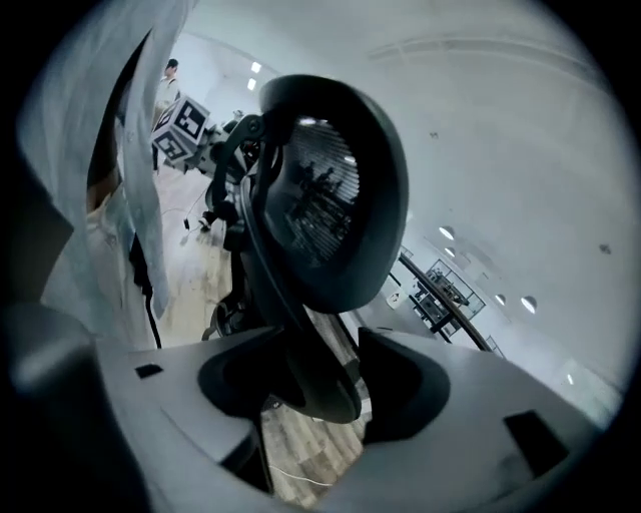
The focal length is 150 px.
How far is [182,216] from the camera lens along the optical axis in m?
1.389

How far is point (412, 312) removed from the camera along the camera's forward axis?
40.65 inches

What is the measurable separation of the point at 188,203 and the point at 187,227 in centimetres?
62.3

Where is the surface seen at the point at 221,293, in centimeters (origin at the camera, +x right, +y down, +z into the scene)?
(-80.6, 32.0, 107.5)

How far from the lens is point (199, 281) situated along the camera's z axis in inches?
39.92

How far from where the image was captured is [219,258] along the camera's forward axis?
4.356ft

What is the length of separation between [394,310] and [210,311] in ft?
4.145

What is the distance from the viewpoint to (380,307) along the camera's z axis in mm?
803

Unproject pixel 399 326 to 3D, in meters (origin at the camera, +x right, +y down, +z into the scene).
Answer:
(0.440, 0.411, 0.754)

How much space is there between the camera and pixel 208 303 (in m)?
0.942

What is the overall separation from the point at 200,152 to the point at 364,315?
77.0cm

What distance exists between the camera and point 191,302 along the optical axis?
0.858 m

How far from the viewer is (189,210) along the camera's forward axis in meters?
1.525
